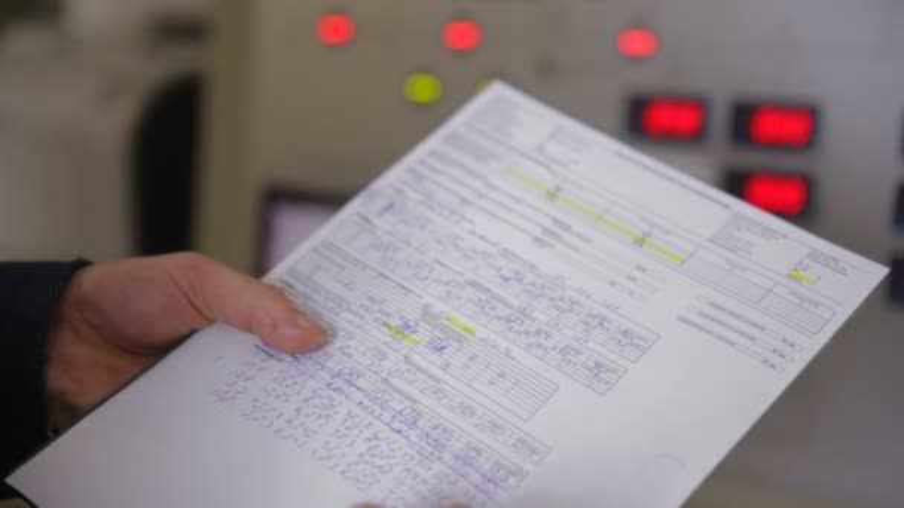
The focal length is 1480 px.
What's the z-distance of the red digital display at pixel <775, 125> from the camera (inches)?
About 63.2 inches

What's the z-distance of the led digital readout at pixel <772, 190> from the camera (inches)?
About 63.5 inches

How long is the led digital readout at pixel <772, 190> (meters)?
About 0.093 meters

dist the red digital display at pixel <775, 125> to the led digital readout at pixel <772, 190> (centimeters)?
About 7.1 centimeters

